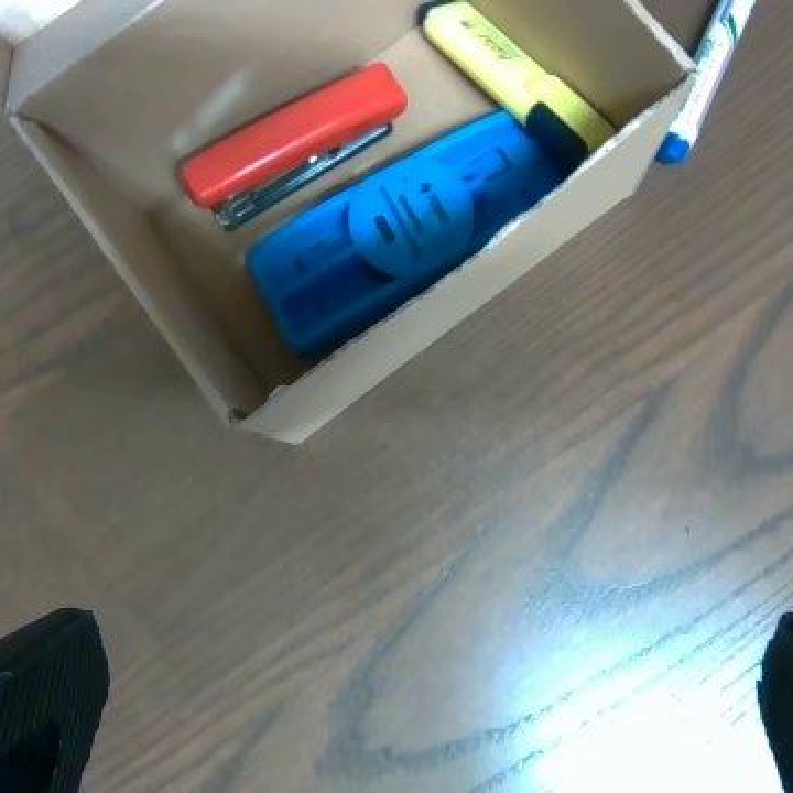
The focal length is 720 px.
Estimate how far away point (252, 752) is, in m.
0.306
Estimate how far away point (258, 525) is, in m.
0.318
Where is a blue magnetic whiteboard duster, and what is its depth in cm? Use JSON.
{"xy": [399, 230], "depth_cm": 30.1}
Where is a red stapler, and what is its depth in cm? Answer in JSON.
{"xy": [300, 142], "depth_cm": 30.3}
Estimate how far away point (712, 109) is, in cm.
33.2
